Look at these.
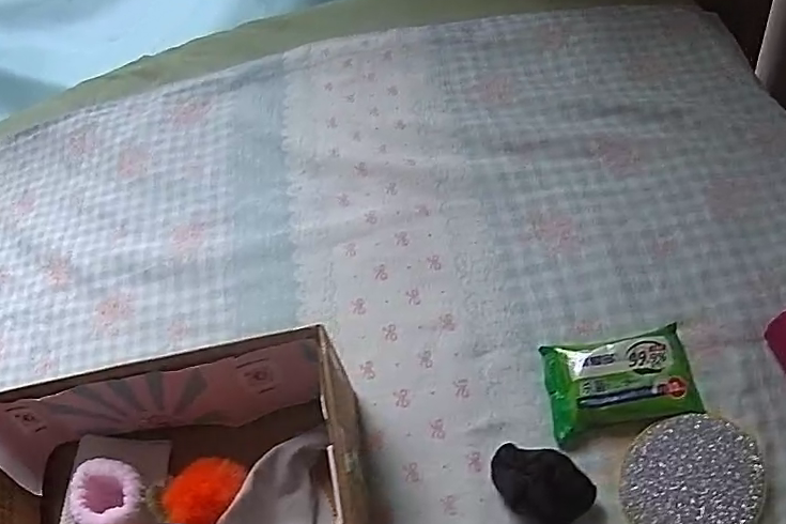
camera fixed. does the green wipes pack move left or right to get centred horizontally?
left
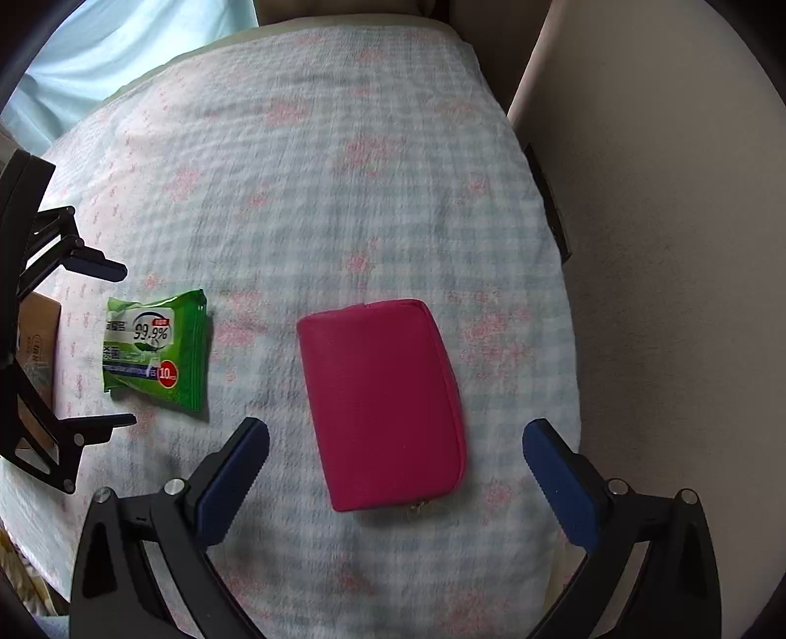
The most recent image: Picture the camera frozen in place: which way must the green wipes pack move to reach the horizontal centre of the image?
right
